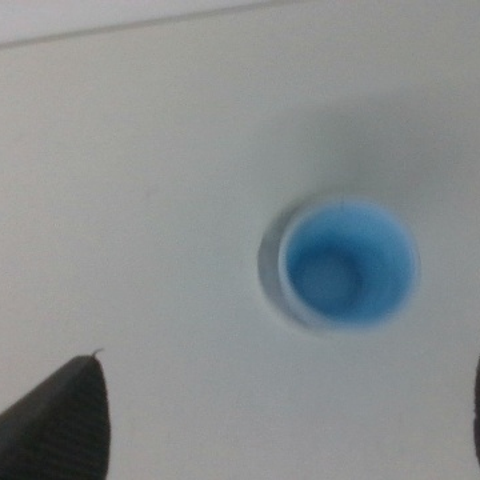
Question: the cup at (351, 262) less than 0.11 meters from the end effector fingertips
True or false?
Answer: False.

